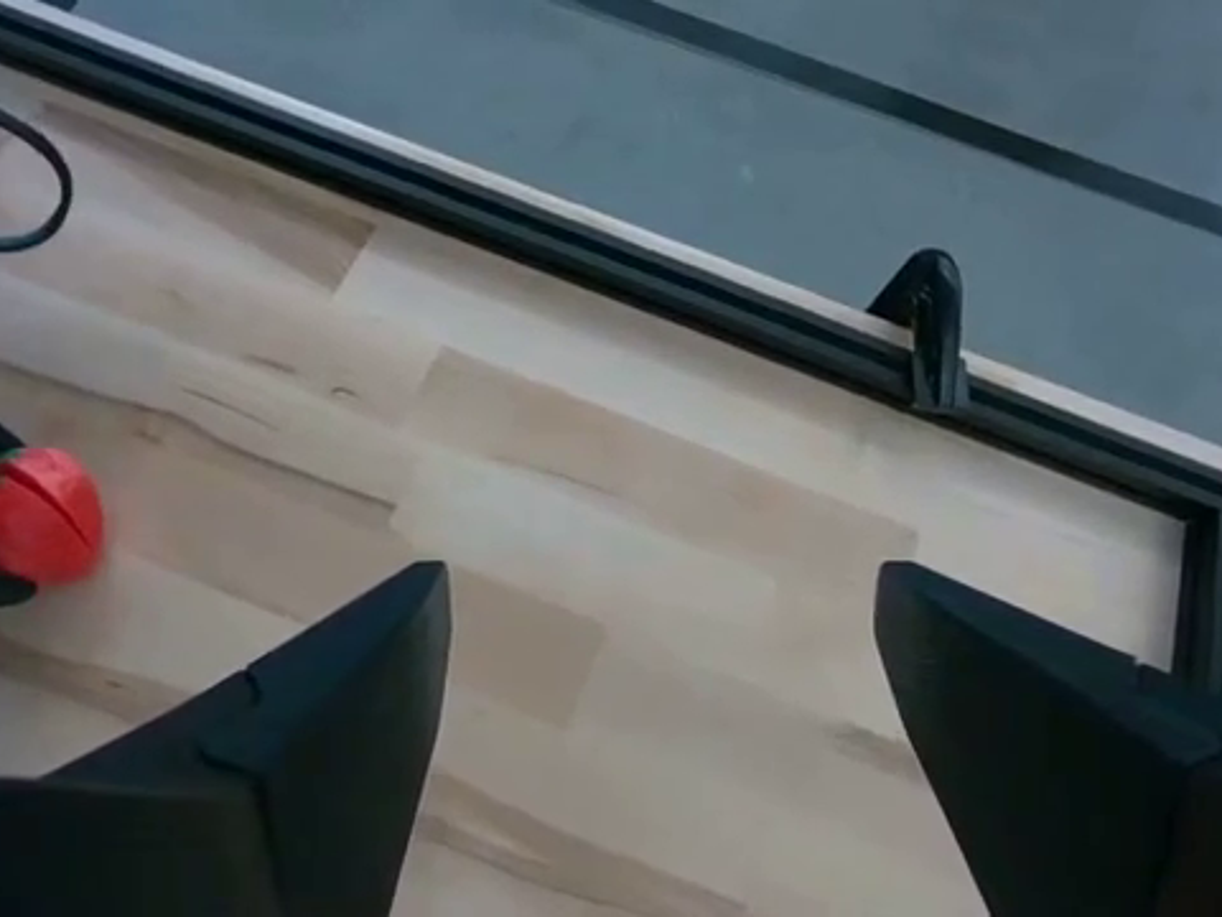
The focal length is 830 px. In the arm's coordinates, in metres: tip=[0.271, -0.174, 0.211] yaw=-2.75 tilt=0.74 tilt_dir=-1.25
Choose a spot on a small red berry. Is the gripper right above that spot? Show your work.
Small red berry: pixel (31, 520)
Going straight down, the gripper lands at: (599, 724)
Gap right in the image ≈ -0.205 m
Gap up in the image ≈ 0.064 m
Image right, in the arm's axes = (cos(yaw), sin(yaw)) = (cos(-2.75), sin(-2.75)) = (-0.924, -0.382)
Image up, in the arm's axes = (-sin(yaw), cos(yaw)) = (0.382, -0.924)
Move = gap right · image right + gap up · image up = -0.205 · (-0.924, -0.382) + 0.064 · (0.382, -0.924) = (0.214, 0.019) m
New position = tip + move = (0.271, -0.174) + (0.214, 0.019) = (0.485, -0.155) m
Length of the move = √(0.214² + 0.019²) = 0.215 m
Lined up (within 0.02 m)? 0.215 ≥ 0.02, so no
